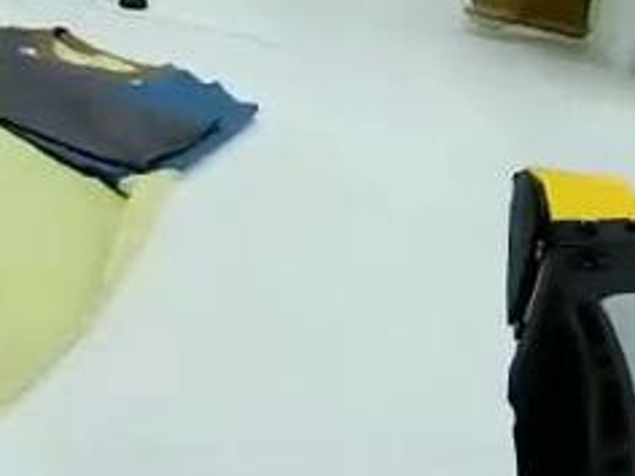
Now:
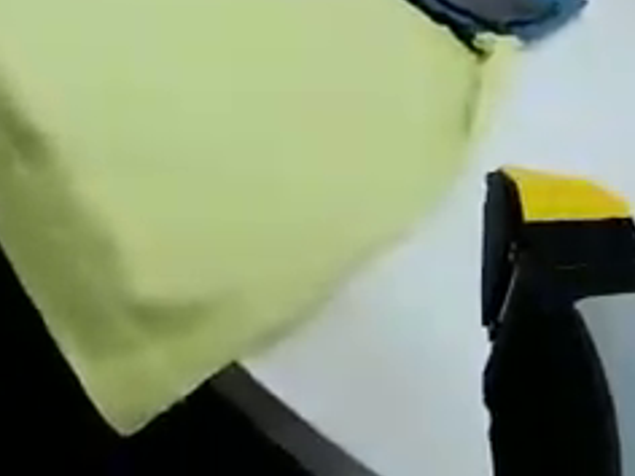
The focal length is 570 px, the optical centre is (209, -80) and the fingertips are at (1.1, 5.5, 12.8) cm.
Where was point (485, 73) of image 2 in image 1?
[125, 218]
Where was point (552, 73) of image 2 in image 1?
[214, 191]
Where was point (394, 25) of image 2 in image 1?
[41, 191]
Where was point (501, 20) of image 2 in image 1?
[144, 159]
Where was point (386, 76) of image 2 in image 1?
[27, 244]
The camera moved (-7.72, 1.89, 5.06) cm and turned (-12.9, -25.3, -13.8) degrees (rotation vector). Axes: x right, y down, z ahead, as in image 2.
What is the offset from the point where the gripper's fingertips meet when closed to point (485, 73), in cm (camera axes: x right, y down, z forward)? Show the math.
In image 1: (125, 218)
Lens distortion: too large to triangulate
Depth ≈ 23.4 cm
Right of the camera ≈ 12.8 cm
Down from the camera ≈ 7.1 cm
From the fingertips = (right, down, depth) − fingertips = (12.8, 7.1, 23.4) − (1.1, 5.5, 12.8) = (11.7, 1.6, 10.6) cm
If I closed now, would that point be between the fingertips? no
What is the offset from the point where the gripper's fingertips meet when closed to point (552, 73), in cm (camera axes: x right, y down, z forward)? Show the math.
In image 1: (214, 191)
Lens distortion: too large to triangulate
Depth ≈ 26.0 cm
Right of the camera ≈ 18.6 cm
Down from the camera ≈ 8.3 cm
From the fingertips = (right, down, depth) − fingertips = (18.6, 8.3, 26.0) − (1.1, 5.5, 12.8) = (17.5, 2.8, 13.2) cm
If I closed now, would that point be between the fingertips? no
